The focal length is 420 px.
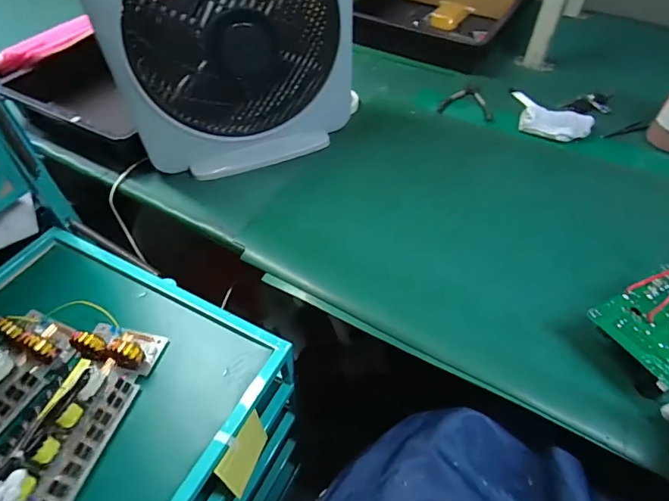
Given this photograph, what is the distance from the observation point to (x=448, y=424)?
51.9cm

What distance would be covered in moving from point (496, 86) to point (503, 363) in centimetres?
61.4

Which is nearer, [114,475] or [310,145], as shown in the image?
[114,475]

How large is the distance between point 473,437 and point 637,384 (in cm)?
20.1

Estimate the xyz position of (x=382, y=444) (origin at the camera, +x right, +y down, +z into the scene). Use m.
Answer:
(0.065, 0.262, 0.568)

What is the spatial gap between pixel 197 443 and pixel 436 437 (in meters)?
0.339

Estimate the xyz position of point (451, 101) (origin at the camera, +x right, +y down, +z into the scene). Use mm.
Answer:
(242, -309, 876)

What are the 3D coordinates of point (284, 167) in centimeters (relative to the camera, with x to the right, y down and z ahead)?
(-9.4, -15.8, 81.0)

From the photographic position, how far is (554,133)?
31.04 inches

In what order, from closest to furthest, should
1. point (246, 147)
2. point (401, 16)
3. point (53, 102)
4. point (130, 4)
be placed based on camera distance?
1. point (130, 4)
2. point (246, 147)
3. point (53, 102)
4. point (401, 16)

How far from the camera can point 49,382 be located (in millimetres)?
637

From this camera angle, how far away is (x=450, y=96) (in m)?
0.881

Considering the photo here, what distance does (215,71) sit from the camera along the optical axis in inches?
25.32

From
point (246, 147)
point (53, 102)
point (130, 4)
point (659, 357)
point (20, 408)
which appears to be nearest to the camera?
point (659, 357)

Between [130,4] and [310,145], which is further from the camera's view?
[310,145]

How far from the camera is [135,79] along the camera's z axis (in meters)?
0.615

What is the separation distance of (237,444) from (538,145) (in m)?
0.730

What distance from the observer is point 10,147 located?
0.684 meters

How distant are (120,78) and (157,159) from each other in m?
0.141

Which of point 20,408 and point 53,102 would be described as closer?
point 20,408

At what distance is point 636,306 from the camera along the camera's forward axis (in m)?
0.497

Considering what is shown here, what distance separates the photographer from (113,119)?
0.941 m

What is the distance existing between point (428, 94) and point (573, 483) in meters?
0.726
